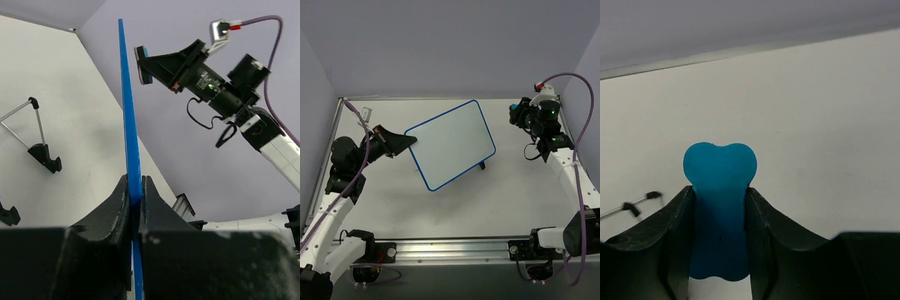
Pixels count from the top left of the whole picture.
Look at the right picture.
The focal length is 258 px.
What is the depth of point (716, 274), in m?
0.13
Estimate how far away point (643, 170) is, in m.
0.46
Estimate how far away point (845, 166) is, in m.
0.37
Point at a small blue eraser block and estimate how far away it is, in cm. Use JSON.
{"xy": [720, 173], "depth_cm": 13.0}
